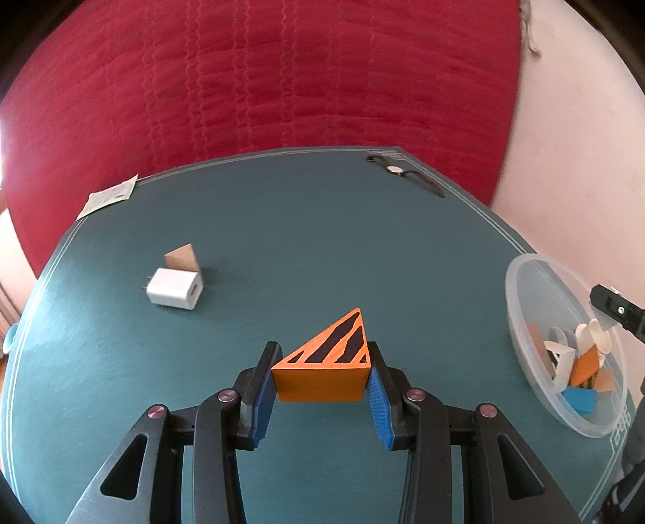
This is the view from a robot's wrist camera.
pixel of the white charger plug: (173, 288)
the point at (438, 373) depth: 158 mm
small brown block pixel: (182, 258)
